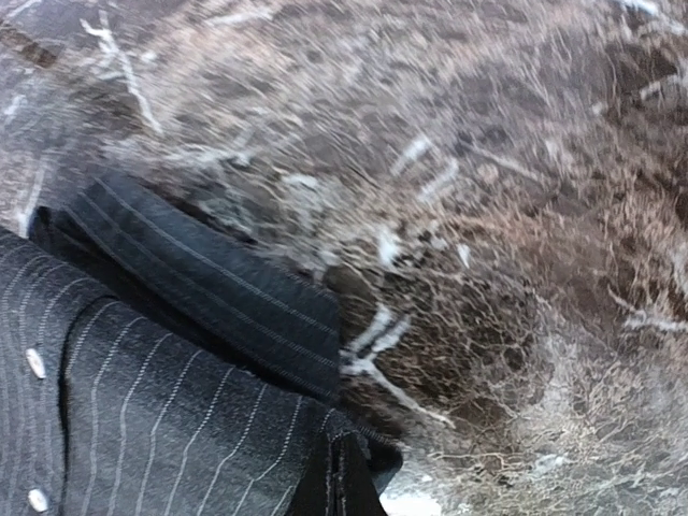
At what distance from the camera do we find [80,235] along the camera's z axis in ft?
0.534

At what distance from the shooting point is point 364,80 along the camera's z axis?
0.157m

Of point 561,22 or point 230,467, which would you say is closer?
point 230,467

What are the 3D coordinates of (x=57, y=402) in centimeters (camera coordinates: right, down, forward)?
(-10.4, 5.4, 10.4)

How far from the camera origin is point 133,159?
17.4 cm

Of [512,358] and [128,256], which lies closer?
[512,358]

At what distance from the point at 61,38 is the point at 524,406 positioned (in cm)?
39.6

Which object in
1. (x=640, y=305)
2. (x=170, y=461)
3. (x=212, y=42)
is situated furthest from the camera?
(x=212, y=42)

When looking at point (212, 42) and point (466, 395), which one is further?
point (212, 42)

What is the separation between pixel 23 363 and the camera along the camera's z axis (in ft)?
0.339

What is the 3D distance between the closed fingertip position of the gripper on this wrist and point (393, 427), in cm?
5.4

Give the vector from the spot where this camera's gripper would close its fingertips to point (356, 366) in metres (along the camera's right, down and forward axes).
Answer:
(0.008, -0.009, 0.051)

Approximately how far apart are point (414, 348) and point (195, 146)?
5.45 inches

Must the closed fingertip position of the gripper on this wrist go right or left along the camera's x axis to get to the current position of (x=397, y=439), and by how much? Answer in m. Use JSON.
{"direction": "right", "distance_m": 0.025}

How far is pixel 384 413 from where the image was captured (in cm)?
14.0

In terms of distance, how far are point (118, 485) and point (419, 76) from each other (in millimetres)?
215

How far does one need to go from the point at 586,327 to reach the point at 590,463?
65 millimetres

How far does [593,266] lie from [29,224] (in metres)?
0.314

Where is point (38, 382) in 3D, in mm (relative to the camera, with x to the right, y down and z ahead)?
(-113, 47, 103)

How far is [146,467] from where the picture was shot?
4.12 inches

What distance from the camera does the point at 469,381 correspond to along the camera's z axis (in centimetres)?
13.6

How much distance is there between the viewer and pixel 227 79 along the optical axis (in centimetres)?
16.9

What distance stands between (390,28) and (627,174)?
0.442ft

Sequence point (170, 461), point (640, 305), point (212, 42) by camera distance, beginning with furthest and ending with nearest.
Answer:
point (212, 42) → point (640, 305) → point (170, 461)

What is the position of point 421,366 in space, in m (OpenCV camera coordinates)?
(0.035, 0.043, 0.140)

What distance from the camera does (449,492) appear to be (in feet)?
0.430

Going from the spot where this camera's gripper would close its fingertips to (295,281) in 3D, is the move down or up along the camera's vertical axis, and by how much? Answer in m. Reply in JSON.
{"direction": "up", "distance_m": 0.043}
